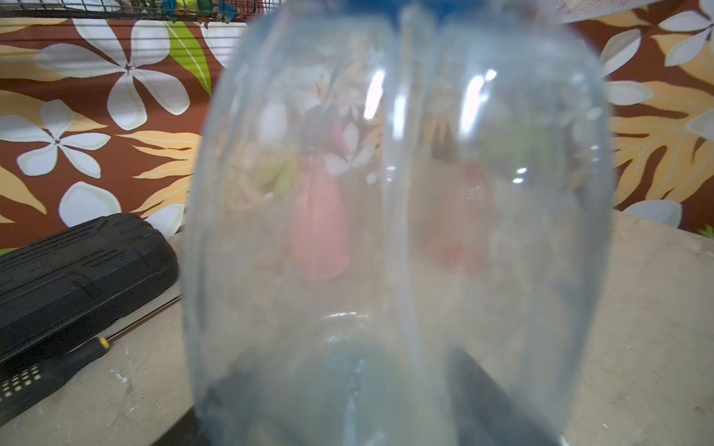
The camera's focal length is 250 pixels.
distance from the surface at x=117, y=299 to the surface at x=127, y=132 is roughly 234 millimeters
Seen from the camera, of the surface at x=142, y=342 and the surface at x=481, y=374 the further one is the surface at x=142, y=342.
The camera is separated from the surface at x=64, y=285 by 242 millimeters.
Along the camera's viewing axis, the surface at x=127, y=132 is 365 millimeters out.
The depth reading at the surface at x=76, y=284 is 246 millimeters.
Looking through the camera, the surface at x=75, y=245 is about 287 millimeters away.
